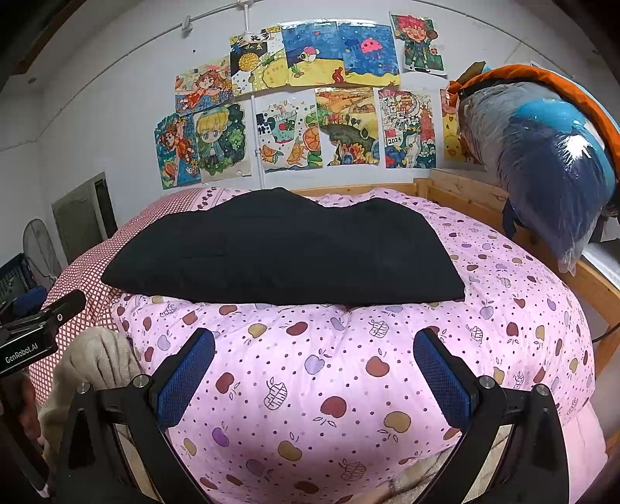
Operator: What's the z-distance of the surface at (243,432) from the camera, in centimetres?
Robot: about 16 cm
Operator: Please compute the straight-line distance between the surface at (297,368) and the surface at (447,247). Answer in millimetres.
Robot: about 335 mm
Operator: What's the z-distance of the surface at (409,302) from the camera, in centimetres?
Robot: about 25 cm
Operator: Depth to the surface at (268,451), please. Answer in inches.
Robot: about 6 in
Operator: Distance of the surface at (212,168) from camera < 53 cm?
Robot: no
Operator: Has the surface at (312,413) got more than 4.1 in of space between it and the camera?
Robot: yes
